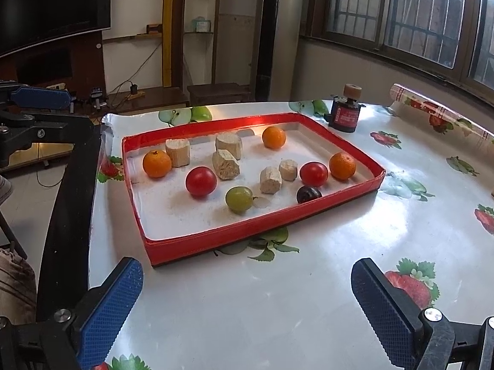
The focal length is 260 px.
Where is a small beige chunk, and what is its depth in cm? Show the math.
Location: (225, 163)
Opposite edges: (218, 150), (232, 178)
Apparent span = sqrt((232 - 218)^2 + (178 - 150)^2) = 31 px
Real span: about 3.8 cm
Distance = focal length * real span / apparent span = 260 * 3.8 / 31 = 31.9 cm
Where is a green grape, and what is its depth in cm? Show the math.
Location: (239, 196)
Opposite edges: (225, 200), (252, 200)
Apparent span = 252 - 225 = 27 px
Real span: about 2.7 cm
Distance = focal length * real span / apparent span = 260 * 2.7 / 27 = 26.0 cm
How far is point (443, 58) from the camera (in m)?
1.124
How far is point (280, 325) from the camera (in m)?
0.172
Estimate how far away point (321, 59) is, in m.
1.852
